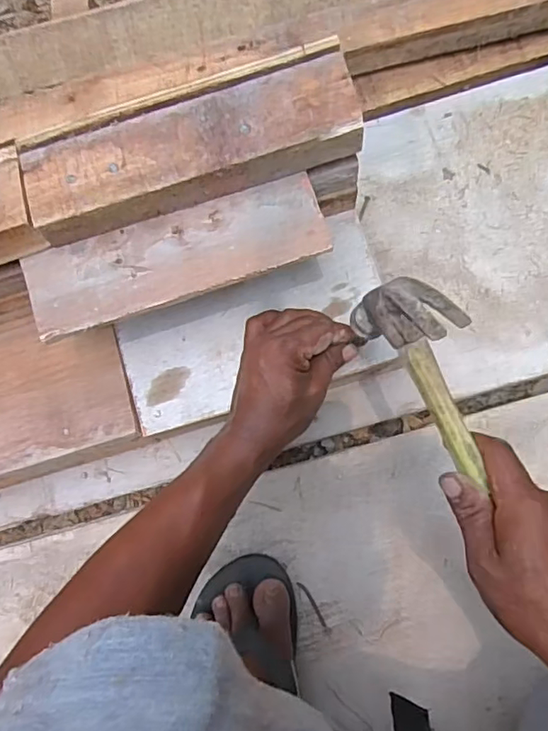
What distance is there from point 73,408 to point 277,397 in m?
0.193

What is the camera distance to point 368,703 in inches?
19.61

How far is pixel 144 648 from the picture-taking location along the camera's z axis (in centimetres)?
15.1

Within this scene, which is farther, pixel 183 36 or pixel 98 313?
pixel 183 36

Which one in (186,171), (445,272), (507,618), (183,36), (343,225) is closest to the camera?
(507,618)

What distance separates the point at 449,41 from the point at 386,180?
6.57 inches

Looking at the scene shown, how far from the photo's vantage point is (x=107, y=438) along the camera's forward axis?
47.3 centimetres

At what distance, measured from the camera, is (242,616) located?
49.4cm

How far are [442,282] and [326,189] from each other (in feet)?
0.548

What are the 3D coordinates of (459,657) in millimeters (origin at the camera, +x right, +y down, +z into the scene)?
(169, 266, 501)

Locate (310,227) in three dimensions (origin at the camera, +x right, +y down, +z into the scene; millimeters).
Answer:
(27, -103, 410)

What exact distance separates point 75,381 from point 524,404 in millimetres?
415

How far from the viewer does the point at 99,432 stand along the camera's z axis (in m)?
0.478

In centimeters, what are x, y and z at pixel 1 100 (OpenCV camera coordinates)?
(-30.4, -29.6, 61.5)

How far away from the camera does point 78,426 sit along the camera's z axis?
1.571 ft

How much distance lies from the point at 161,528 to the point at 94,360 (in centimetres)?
19.6

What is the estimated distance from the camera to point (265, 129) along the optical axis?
1.263ft

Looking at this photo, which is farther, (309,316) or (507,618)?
(309,316)

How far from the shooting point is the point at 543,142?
55.6 cm

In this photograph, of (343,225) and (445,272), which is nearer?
(343,225)

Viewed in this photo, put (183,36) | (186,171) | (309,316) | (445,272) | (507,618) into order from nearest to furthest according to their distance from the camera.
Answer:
1. (507,618)
2. (186,171)
3. (309,316)
4. (445,272)
5. (183,36)

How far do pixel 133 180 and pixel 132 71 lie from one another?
28.7 centimetres

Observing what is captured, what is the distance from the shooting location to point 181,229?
41.6cm
